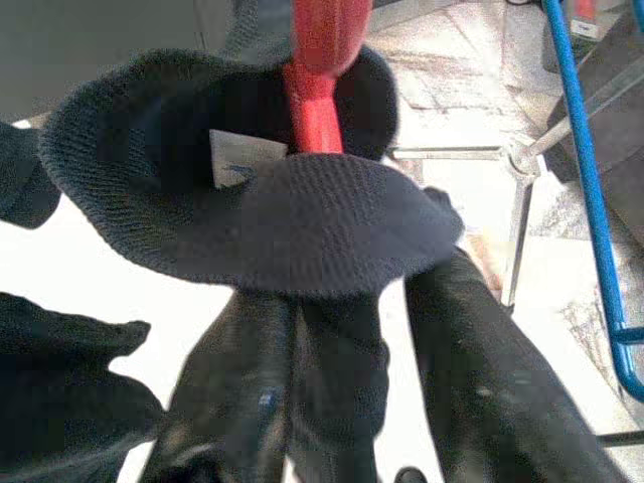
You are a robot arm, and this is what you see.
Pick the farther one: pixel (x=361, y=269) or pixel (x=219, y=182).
pixel (x=219, y=182)
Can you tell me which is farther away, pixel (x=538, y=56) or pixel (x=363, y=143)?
pixel (x=538, y=56)
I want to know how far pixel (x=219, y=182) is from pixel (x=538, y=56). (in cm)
115.1 cm
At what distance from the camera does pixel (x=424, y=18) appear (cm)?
101.0 cm
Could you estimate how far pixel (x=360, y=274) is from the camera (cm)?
6.6 cm
